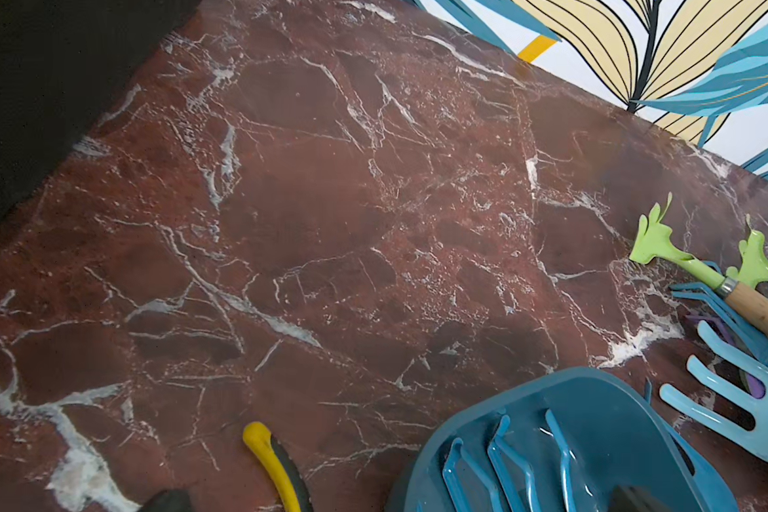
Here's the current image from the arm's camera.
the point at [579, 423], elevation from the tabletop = 0.030 metres
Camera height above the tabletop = 0.252 metres
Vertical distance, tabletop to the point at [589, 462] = 0.017 metres
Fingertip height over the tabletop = 0.152 metres
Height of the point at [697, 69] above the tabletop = 0.069 metres
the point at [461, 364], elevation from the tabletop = 0.000 metres
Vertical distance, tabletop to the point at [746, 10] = 0.131 metres
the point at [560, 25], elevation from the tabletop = 0.046 metres
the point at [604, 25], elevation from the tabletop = 0.064 metres
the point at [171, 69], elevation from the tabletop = 0.000 metres
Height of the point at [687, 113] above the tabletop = 0.026 metres
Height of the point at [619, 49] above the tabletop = 0.051 metres
